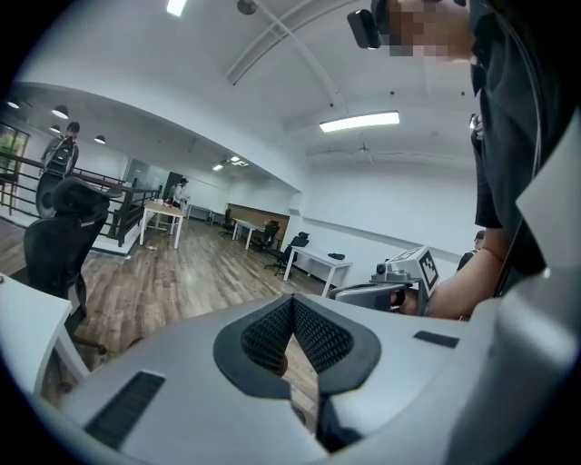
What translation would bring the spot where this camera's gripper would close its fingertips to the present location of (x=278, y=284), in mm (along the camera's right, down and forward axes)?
(-222, 984, 2321)

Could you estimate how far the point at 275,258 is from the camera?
4182mm

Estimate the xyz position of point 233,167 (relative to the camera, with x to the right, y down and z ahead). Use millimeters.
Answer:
(-2355, -2582, 5263)

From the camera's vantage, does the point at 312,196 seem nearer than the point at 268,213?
Yes

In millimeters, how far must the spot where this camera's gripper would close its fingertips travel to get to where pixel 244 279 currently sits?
2415

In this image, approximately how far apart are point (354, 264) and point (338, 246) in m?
0.55

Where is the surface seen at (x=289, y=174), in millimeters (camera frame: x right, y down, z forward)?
(-16, -1296, 3157)

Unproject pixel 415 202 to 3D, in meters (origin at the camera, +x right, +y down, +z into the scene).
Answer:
(2.359, -0.504, 2.026)

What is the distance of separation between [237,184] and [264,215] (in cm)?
256.8

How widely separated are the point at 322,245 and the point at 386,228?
1.47m

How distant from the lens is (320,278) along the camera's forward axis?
3.21 metres

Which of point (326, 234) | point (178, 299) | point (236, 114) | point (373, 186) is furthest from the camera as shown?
point (326, 234)

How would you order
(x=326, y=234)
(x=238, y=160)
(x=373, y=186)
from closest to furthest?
(x=373, y=186) → (x=326, y=234) → (x=238, y=160)

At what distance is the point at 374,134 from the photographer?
6.739 feet

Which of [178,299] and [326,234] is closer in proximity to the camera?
[178,299]

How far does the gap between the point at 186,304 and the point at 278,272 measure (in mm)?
1984

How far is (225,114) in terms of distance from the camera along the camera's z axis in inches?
71.85

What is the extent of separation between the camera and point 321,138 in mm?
2761

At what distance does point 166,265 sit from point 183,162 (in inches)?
191.42

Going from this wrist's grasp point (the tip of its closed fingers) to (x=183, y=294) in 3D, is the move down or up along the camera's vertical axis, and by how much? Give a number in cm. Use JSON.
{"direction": "down", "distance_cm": 72.2}

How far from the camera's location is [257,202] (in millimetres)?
5205

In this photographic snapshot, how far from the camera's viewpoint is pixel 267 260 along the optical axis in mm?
3771

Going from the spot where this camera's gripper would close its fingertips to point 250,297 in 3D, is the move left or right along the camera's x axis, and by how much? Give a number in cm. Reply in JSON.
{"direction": "left", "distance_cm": 56.3}

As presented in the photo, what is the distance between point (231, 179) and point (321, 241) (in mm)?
4921

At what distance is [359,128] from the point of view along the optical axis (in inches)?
76.28

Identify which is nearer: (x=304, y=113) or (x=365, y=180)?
(x=304, y=113)

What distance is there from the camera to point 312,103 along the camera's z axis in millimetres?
1944
